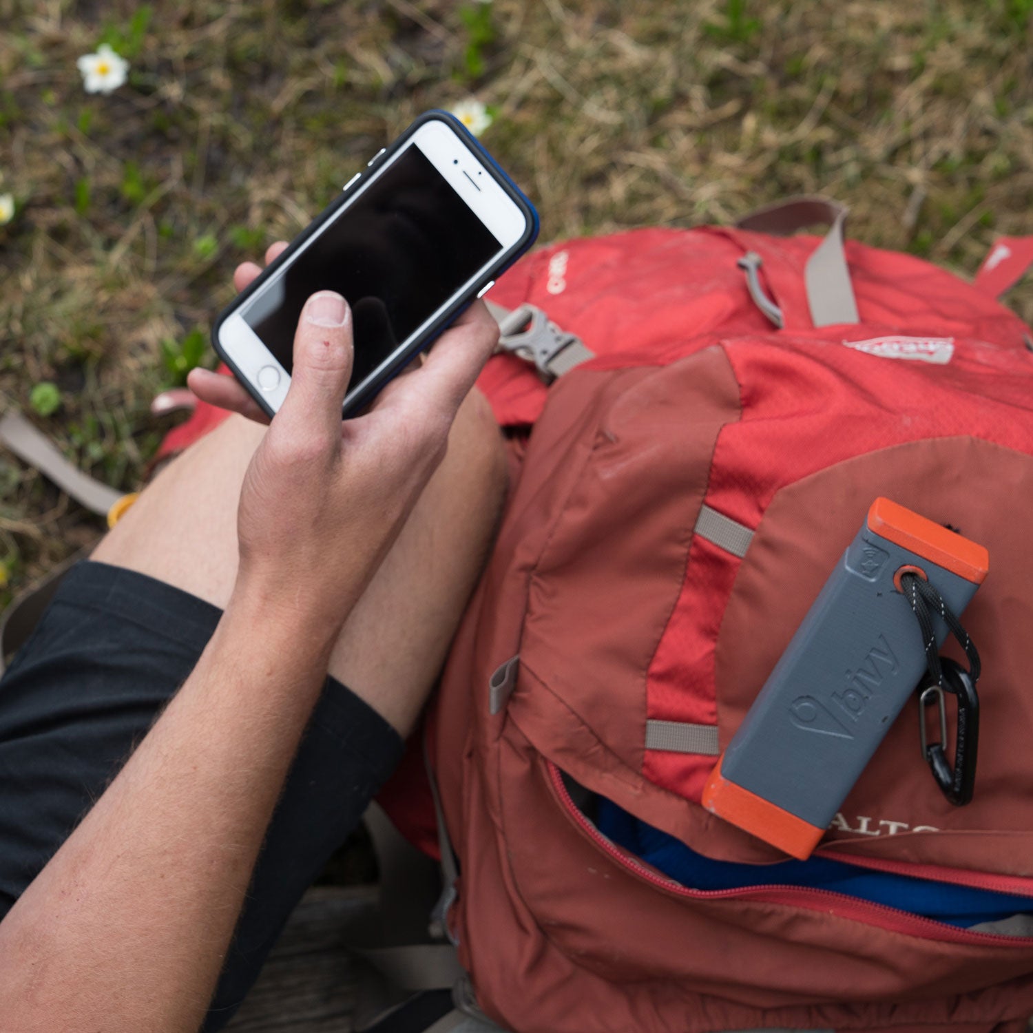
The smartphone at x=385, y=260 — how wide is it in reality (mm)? 66 mm
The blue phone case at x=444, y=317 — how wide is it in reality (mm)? 66 mm
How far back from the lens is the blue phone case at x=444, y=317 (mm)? 540 mm
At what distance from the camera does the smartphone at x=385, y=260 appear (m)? 0.549 m
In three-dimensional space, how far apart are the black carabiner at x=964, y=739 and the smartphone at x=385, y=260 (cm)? 28.0 cm
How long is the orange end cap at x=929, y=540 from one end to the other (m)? 0.046 m
